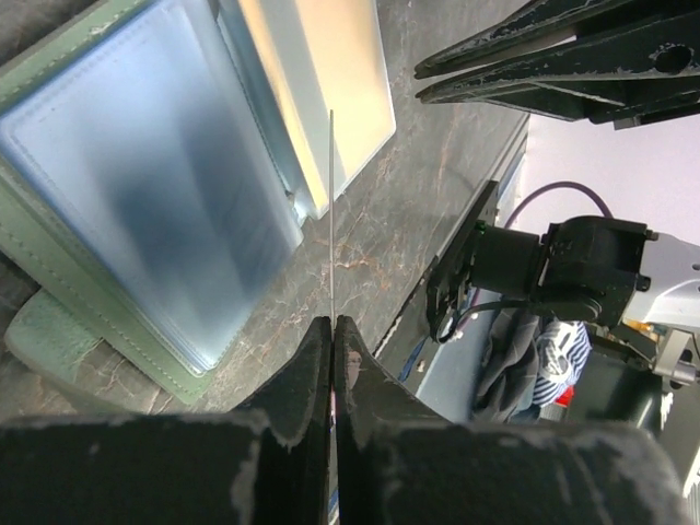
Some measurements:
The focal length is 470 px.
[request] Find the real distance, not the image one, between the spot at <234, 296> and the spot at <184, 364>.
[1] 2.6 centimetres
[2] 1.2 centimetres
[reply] 1
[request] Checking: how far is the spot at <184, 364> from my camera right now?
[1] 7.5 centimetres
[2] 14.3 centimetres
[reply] 2
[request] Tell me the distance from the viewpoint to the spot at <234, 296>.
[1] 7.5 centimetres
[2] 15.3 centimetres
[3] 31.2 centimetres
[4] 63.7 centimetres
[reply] 2
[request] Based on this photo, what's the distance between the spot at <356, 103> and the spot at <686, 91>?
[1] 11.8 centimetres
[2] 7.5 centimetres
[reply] 1
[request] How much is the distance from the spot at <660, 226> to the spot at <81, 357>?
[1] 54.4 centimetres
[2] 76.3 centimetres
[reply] 2
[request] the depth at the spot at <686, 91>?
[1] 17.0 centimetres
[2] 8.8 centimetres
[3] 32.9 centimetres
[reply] 1
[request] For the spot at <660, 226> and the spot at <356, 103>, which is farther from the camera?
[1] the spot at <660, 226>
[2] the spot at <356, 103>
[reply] 1
